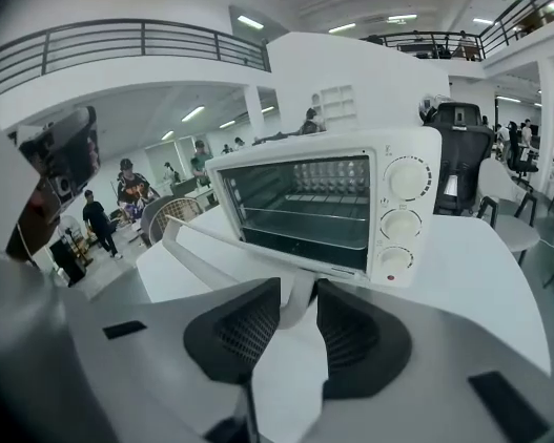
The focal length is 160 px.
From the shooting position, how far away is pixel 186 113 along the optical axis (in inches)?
132.42

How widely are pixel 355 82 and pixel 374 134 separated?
11.915 ft

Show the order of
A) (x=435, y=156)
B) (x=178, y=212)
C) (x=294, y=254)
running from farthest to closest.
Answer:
1. (x=178, y=212)
2. (x=294, y=254)
3. (x=435, y=156)

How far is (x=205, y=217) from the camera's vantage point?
30.99 inches

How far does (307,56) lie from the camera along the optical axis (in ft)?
7.34

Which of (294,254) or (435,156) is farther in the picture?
(294,254)

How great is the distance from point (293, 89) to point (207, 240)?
373.7 centimetres

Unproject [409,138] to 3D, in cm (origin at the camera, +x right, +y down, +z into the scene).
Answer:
(13.3, -8.3, 11.3)

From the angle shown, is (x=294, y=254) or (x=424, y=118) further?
(x=424, y=118)

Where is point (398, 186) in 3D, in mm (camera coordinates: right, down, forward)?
(136, -37, 143)

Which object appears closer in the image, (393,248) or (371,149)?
(371,149)

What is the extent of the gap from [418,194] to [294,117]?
3820 mm

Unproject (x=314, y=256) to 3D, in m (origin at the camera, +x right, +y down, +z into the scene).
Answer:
(0.081, 0.078, 0.337)

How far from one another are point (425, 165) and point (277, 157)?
0.641 ft

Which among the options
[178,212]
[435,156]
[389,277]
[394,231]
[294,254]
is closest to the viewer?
[435,156]

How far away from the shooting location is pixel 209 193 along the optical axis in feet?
8.97

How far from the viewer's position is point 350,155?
0.17 metres

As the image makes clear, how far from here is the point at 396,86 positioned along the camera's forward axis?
186.7 centimetres

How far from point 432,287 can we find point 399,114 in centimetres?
361.8

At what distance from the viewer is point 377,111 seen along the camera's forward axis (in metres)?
2.32

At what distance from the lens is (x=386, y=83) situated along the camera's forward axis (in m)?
1.93

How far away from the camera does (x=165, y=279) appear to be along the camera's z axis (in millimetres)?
445

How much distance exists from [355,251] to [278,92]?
13.313 feet
